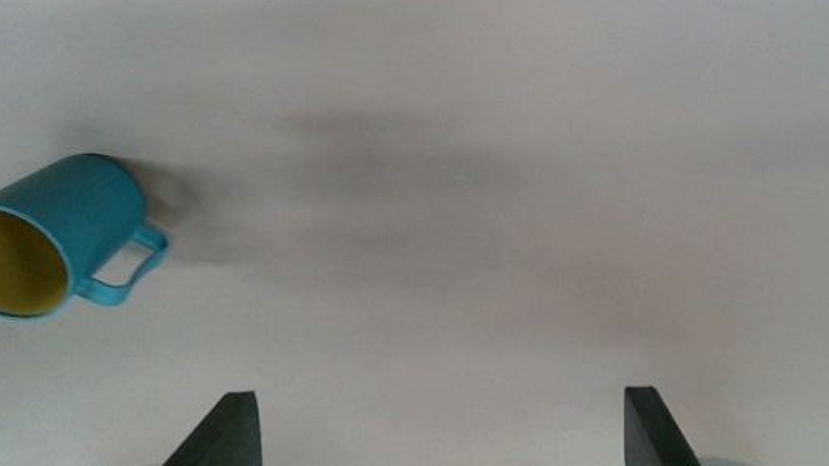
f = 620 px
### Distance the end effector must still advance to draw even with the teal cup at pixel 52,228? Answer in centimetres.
20.5 centimetres

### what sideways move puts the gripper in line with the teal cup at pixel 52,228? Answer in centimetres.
24.4 centimetres to the left

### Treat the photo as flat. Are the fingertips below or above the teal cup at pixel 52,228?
below

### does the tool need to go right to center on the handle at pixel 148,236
no

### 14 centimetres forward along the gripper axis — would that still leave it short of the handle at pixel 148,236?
yes

